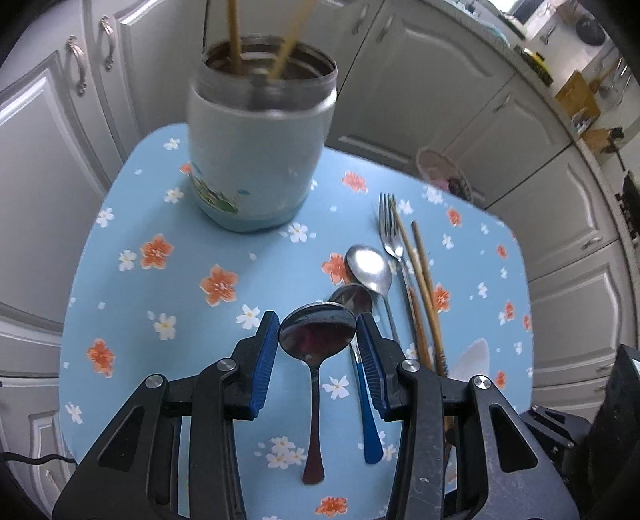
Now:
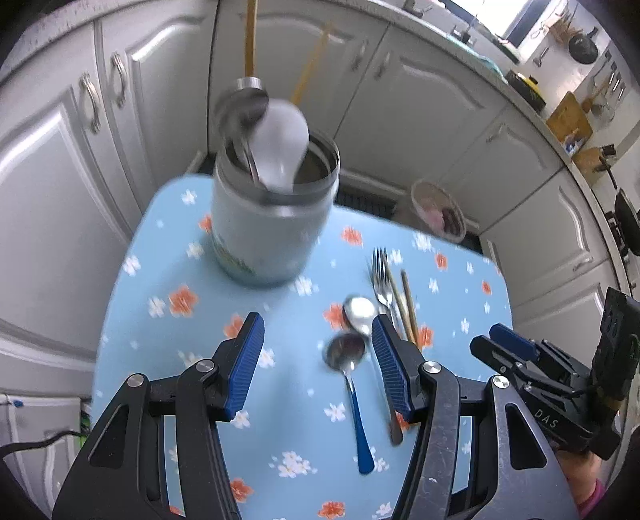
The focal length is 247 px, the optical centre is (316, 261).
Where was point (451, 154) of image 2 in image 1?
[457, 122]
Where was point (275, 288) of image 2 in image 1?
[263, 234]
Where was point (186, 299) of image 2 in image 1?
[160, 250]
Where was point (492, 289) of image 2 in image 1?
[508, 254]
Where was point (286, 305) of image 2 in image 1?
[276, 254]
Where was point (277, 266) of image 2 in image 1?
[265, 203]
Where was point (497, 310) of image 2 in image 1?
[514, 277]
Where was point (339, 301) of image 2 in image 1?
[341, 252]
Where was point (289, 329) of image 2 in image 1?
[279, 283]
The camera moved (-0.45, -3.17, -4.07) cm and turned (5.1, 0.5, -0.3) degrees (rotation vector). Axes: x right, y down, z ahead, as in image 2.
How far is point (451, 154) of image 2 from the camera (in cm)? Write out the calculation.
Same point in image 1: (457, 122)
Lens distortion: too large to triangulate
Depth ≈ 75.1 cm
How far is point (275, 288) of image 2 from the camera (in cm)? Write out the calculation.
Same point in image 1: (263, 234)
Lens distortion: small
With the camera's turn undone = (263, 234) rotated by (-5.1, -0.5, 0.3) degrees = (261, 256)
Parallax in y = 256 - 288 = -32 px
Pixels from centre = 256 - 261 = -5 px
Depth = (focal length · move down - pixels from centre · move ahead) / parallax = (247 · (-3.17) - (-5) · (-4.07)) / (-32) = (-782.99 - 20.35) / (-32) = -803.34 / (-32) = 25.1 cm
